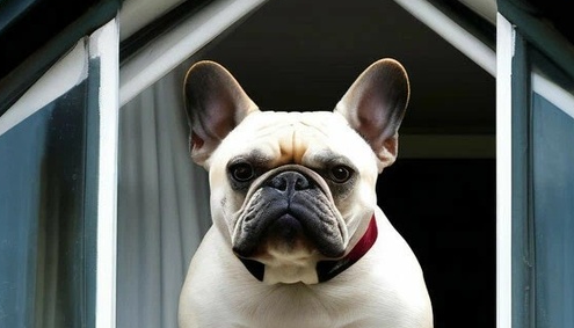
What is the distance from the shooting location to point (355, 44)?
821cm

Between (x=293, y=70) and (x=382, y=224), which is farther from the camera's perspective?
(x=293, y=70)

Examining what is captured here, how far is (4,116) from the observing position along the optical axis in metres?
6.73

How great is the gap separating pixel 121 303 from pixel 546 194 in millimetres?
1466

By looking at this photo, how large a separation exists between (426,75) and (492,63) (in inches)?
60.1

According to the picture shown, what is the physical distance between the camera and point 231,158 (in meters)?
6.42

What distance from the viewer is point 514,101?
6.63 m

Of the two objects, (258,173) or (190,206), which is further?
(190,206)

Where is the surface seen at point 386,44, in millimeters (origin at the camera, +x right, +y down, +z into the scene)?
(339, -406, 8177)

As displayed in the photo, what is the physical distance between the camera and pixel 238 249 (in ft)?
20.6

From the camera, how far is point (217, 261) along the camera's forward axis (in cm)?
654

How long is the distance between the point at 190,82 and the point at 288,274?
2.11 feet

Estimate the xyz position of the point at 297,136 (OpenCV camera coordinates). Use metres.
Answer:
(0.03, -0.07, 6.40)

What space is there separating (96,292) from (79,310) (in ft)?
0.22

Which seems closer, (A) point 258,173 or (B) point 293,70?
(A) point 258,173

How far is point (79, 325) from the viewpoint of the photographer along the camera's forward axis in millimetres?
6555

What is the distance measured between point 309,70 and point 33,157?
2.00 m

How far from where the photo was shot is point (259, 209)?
20.5ft

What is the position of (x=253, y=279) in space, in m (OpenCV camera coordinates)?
(-0.09, 0.31, 6.47)

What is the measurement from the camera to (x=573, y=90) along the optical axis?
6.64m

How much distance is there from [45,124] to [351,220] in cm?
93
